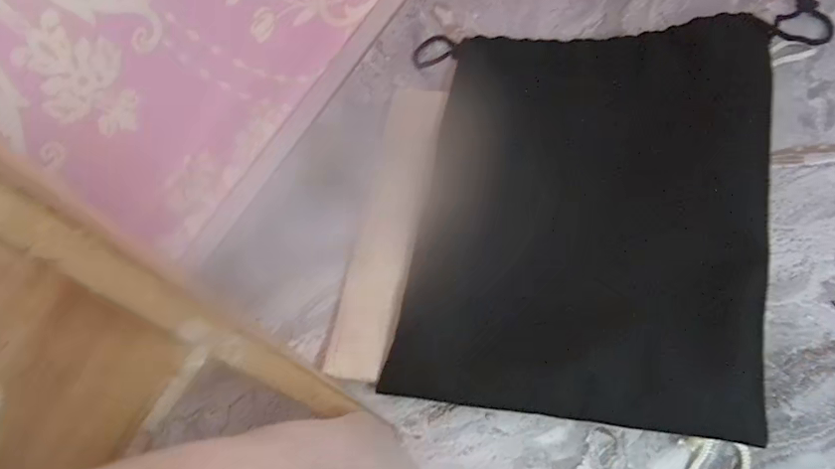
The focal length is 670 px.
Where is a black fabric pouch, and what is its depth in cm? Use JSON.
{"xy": [584, 298], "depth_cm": 39.1}
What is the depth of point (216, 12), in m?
0.466
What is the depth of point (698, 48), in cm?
40.7
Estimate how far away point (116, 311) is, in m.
0.251
